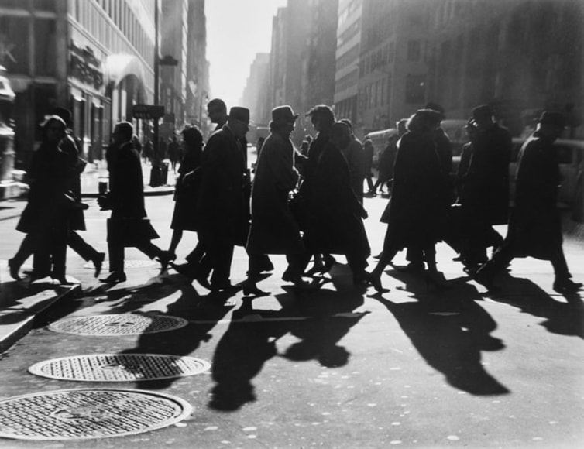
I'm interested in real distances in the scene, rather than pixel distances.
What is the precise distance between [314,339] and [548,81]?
41821 mm

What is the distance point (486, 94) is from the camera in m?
58.5

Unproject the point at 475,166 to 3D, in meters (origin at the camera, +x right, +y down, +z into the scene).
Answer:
(2.16, -0.68, 11.26)

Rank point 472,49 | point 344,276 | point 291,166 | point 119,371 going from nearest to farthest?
point 119,371
point 291,166
point 344,276
point 472,49

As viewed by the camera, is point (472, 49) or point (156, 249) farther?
point (472, 49)

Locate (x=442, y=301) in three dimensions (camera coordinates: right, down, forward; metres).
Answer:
(1.46, 0.75, 9.25)

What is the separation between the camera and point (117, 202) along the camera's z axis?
10.6m

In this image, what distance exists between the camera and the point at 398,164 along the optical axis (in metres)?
9.89

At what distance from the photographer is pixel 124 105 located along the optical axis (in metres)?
63.4

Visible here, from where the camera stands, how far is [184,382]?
596 cm

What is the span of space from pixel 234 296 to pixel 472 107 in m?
53.8

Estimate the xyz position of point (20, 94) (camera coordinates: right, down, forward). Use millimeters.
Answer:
(-11519, -5505, 40562)

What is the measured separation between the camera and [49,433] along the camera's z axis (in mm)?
4801

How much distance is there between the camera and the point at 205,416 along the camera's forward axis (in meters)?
5.13

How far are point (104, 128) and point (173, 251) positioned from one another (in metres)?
42.2

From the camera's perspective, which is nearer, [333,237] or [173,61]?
[333,237]

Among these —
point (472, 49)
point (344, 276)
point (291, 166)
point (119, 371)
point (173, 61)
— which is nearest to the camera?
point (119, 371)

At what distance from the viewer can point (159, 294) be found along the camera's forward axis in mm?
9898

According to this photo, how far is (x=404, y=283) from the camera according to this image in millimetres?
10586

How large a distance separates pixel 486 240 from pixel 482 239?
4cm

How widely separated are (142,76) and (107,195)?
60723 mm

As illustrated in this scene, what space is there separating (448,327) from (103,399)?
3.32 meters

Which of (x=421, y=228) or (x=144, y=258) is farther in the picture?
(x=144, y=258)
